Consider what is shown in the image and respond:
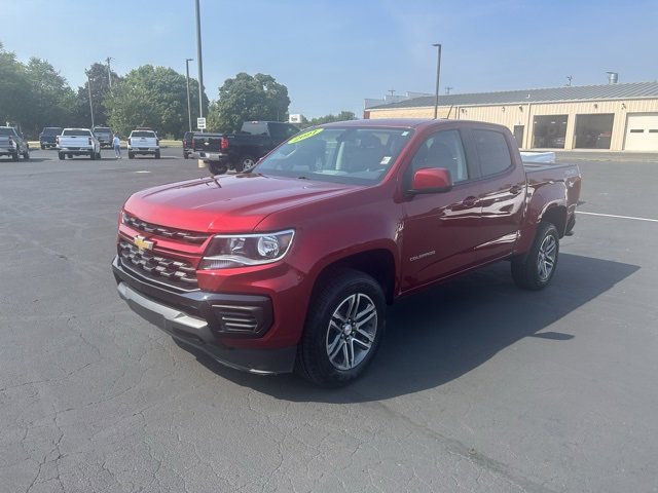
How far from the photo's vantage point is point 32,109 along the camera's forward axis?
61.3 m

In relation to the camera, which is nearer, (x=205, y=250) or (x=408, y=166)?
(x=205, y=250)

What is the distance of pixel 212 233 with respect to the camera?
3285 millimetres

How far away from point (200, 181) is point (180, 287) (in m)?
1.35

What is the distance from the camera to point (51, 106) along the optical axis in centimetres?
6425

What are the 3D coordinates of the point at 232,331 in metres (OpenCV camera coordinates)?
(-0.59, 0.52, 3.26)

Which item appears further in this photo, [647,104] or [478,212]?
[647,104]

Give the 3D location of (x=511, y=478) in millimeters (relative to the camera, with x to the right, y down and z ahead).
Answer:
(990, 1258, 2857)

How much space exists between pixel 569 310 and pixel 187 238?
414cm

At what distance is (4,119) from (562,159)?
192 ft

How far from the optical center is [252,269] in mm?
3215

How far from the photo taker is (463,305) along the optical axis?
565 centimetres

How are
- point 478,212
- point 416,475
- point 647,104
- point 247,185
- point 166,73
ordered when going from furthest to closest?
point 166,73, point 647,104, point 478,212, point 247,185, point 416,475

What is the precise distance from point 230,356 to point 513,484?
1.81 metres

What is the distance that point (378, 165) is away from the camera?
432cm

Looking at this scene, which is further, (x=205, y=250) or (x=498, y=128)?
(x=498, y=128)

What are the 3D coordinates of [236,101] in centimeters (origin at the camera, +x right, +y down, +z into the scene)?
(-1382, -2185, 7912)

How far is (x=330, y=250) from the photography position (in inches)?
137

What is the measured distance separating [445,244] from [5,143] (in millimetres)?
28829

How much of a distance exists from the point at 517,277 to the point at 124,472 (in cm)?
472

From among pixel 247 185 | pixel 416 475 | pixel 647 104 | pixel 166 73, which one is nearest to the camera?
pixel 416 475

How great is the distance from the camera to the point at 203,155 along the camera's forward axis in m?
21.4

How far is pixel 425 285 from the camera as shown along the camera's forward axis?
4.51 m
